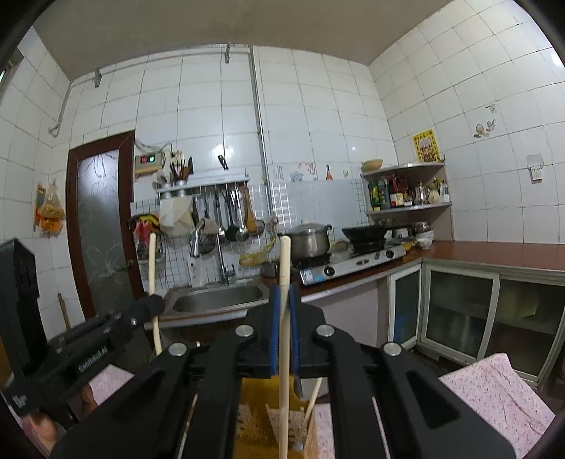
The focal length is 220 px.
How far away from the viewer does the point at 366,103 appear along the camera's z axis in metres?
1.771

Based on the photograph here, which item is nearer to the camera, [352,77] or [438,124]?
[438,124]

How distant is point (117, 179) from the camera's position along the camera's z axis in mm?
1152

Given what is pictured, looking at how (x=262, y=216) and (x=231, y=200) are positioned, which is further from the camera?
(x=262, y=216)

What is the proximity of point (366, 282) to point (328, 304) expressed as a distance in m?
0.212

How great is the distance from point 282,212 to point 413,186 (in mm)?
1133

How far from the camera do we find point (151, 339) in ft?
3.951

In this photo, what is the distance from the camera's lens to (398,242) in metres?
1.338

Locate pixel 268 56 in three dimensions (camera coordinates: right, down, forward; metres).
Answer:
(-0.135, -1.559, 1.470)

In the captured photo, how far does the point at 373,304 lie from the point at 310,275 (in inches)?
18.20

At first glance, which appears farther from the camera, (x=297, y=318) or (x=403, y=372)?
(x=297, y=318)

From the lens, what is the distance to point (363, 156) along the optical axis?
5.667ft

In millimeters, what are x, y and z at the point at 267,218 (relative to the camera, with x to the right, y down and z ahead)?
(-104, -86, 1434)

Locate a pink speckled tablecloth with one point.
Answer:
(494, 391)

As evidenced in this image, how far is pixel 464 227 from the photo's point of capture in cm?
126.2

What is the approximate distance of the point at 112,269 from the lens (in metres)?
1.146

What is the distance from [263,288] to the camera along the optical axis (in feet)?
3.651

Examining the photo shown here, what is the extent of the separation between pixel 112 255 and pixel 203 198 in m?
0.778
